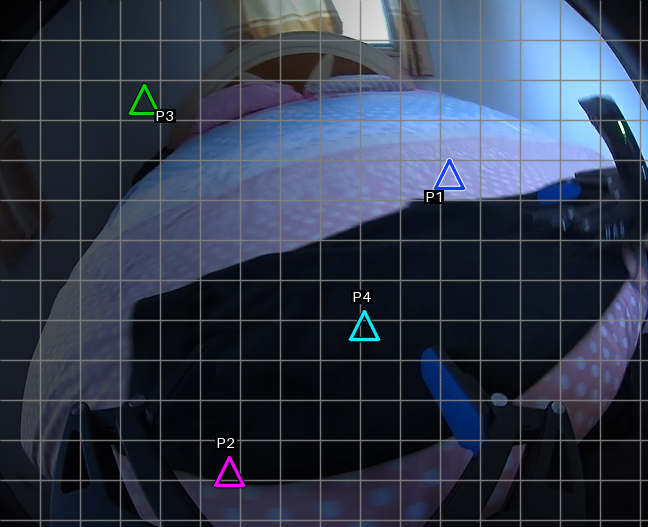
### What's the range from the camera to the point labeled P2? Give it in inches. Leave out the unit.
3.3

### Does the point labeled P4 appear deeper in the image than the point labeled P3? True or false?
false

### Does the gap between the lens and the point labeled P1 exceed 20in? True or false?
false

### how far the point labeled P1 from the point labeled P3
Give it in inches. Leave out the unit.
80.7

